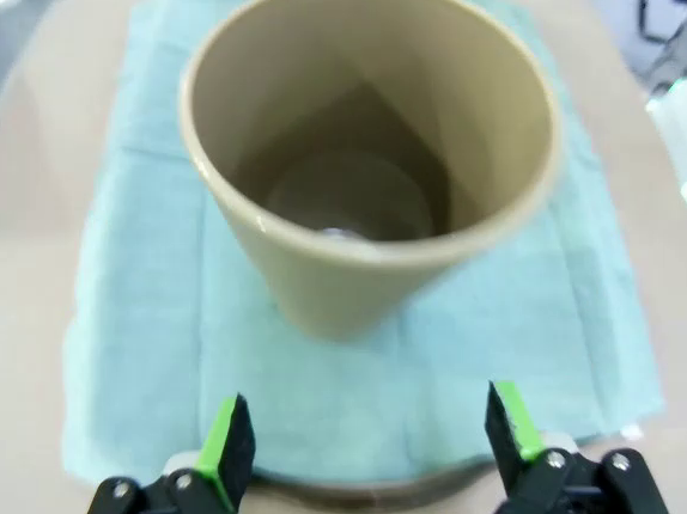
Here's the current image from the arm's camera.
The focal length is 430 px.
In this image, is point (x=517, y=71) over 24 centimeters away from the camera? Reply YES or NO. NO
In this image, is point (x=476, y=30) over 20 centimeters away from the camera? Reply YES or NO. NO
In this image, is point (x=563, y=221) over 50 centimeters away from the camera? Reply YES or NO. NO
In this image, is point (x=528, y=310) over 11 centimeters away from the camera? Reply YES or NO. YES
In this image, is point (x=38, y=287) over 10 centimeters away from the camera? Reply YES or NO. YES
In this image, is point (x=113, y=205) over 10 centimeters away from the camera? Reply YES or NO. YES
